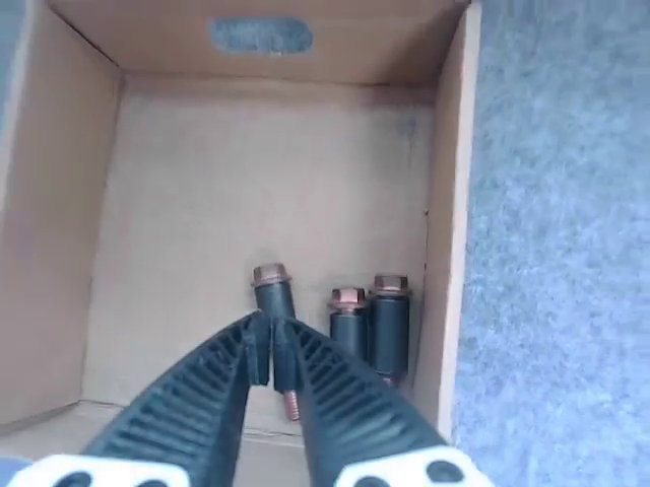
I'd like the distance from the camera to point (577,147). (Unit: cm) Round it. Number only. -> 22
Need depth of point (185,262) from the camera. (Unit: cm) Round it. Number only. -> 25
Camera-to-point (74,100) range, in cm? Round it. Number only. -> 22
From the camera, how far is point (365,350), in cm? Round it. Number only. -> 21
Depth reading at point (243,272), in cm? Round it. Number only. -> 24
How far away from the viewer does point (345,137) sit, in cm? Round it. Number only. -> 24
Can you tell how far point (87,174) is from the camera, in cm? Round it. Number only. -> 24
Could you tell me how far apart point (345,137) and point (185,262) really are, in cm? Round it. Number only. -> 11
